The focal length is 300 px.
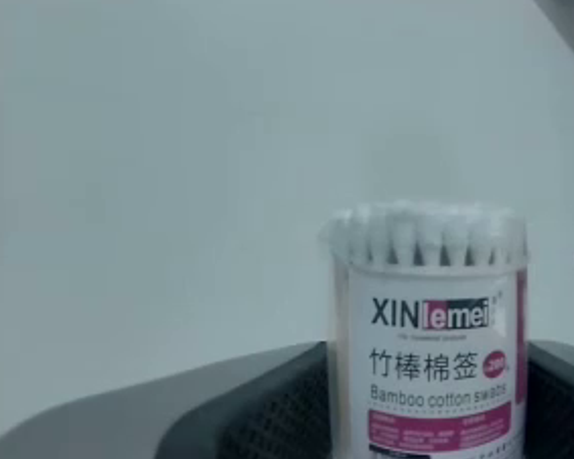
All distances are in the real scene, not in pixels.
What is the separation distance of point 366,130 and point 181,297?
56.4 centimetres

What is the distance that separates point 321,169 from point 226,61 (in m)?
0.343

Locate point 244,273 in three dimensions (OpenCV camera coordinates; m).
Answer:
(-0.093, 0.094, 0.713)

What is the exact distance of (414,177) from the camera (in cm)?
71.0

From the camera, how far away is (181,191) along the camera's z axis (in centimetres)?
71.6

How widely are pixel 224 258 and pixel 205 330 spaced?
16.3 centimetres

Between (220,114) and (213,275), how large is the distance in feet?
1.145

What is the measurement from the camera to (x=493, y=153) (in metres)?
0.715

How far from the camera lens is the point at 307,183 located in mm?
707

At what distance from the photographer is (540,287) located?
2.388 feet

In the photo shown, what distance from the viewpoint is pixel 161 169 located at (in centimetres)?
71.7

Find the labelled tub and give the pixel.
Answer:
(426, 360)

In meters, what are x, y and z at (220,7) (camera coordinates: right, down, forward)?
(-0.211, -0.536, 0.708)

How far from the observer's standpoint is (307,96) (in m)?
0.705

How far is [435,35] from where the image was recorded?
0.708m
